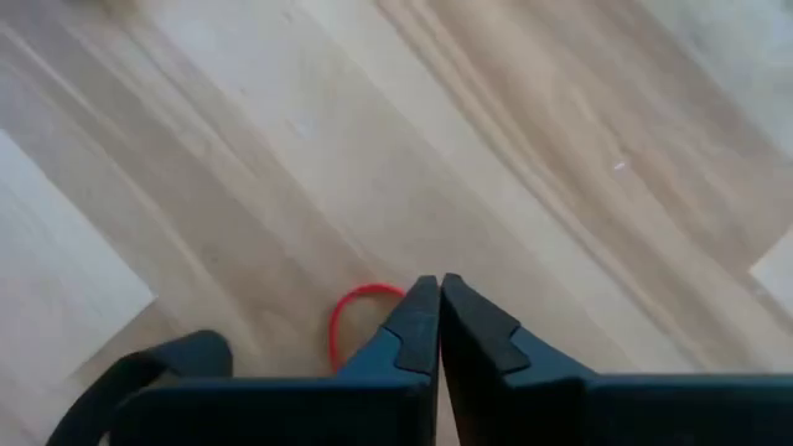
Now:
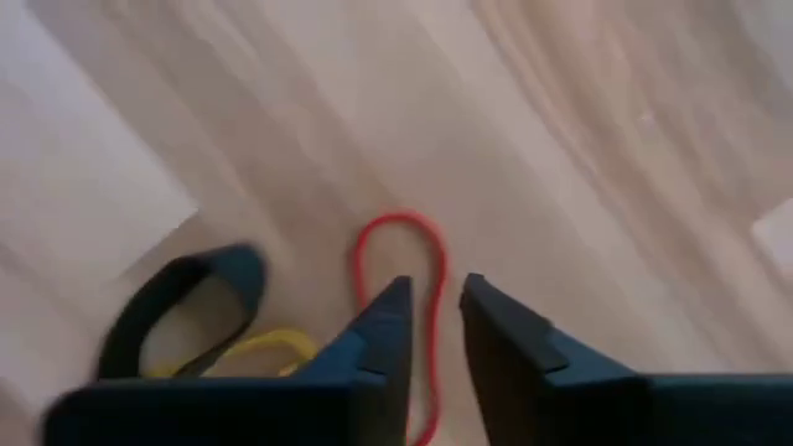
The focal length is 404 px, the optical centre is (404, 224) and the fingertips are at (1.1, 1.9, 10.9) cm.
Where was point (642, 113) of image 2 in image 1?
[616, 162]
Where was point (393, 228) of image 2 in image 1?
[367, 301]
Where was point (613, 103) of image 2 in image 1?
[586, 155]
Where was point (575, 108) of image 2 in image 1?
[548, 163]
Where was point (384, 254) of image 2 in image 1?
[359, 328]
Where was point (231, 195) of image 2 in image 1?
[192, 279]
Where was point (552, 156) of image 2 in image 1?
[529, 213]
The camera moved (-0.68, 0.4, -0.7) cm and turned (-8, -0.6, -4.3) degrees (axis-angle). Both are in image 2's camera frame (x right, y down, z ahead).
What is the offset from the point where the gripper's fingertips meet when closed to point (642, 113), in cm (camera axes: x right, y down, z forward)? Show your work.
Same point in image 1: (616, 162)
Lens distortion: small
Corrected for the turn = (616, 162) rotated by (8, 0.6, 4.3) degrees = (634, 119)
Parallax in x = 634 - 642 = -8 px, too small to triangulate
Estimated depth ≈ 12.2 cm
Right of the camera = (x - centre x) · depth / focal length = (642 - 404) · 12.2 / 404 = 7.2 cm
Down from the camera = (y - centre y) · depth / focal length = (113 - 224) · 12.2 / 404 = -3.4 cm
Offset = (right, down, depth) - fingertips = (7.2, -3.4, 12.2) - (1.1, 1.9, 10.9) = (6.1, -5.3, 1.3) cm
Is that point where the fingertips would close? no
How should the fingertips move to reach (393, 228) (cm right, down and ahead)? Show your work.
Same point in image 1: (367, 301)
Lens distortion: small
Corrected for the turn = (367, 301) rotated by (8, 0.6, 4.3) degrees = (368, 241)
Parallax in x = 368 - 393 = -25 px
Pixels from centre = 368 - 404 = -36 px
Depth = (focal length · move right - pixels from centre · move ahead) / parallax = (404 · (-0.68) - (-36) · (-0.7)) / (-25) = (-274.72 - 25.2) / (-25) = -299.92 / (-25) = 12.0 cm
Right of the camera = (x - centre x) · depth / focal length = (393 - 404) · 12.0 / 404 = -0.3 cm
Down from the camera = (y - centre y) · depth / focal length = (228 - 224) · 12.0 / 404 = 0.1 cm
Offset = (right, down, depth) - fingertips = (-0.3, 0.1, 12.0) - (1.1, 1.9, 10.9) = (-1.4, -1.8, 1.1) cm
Is that point where the fingertips would close? no
